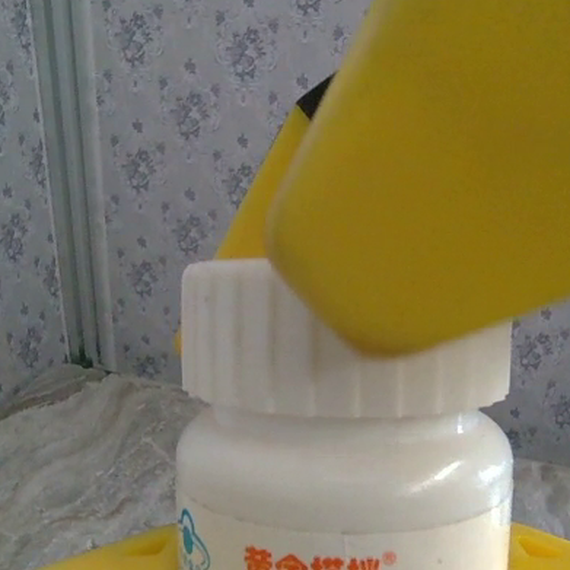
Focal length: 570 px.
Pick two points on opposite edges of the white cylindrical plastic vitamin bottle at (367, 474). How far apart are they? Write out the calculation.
True size ≈ 4.0 cm
Edge pixels: (178, 474), (510, 474)
Size in the image = 510 - 178 = 332 px
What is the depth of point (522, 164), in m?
0.037
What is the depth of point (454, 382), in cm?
6.1
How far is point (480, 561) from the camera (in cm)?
6.4
